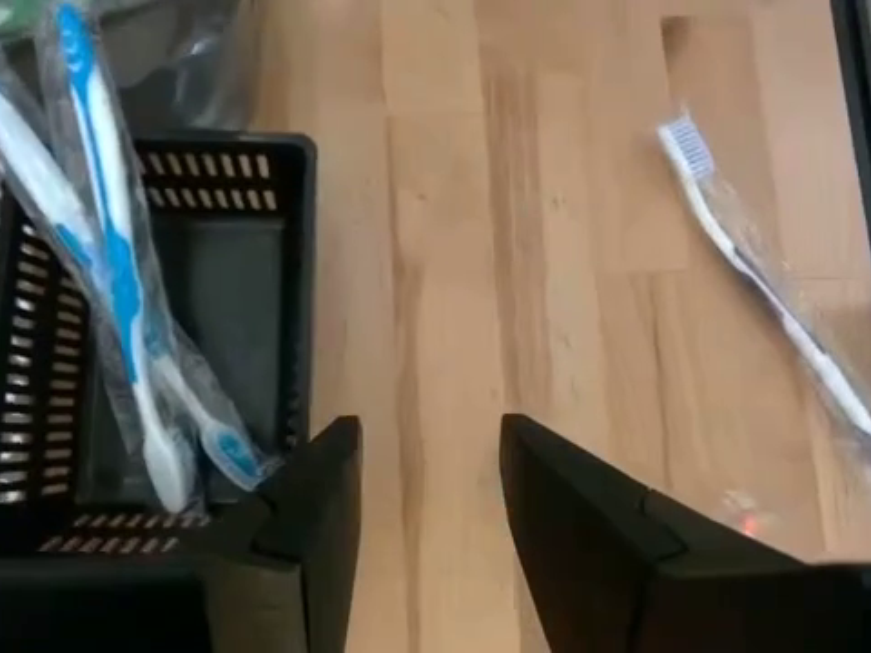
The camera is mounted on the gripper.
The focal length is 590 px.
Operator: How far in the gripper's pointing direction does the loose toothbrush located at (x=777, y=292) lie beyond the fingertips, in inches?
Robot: Estimated 6.4 in.
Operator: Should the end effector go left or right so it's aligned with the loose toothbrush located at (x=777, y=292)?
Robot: Right for the loose toothbrush located at (x=777, y=292).
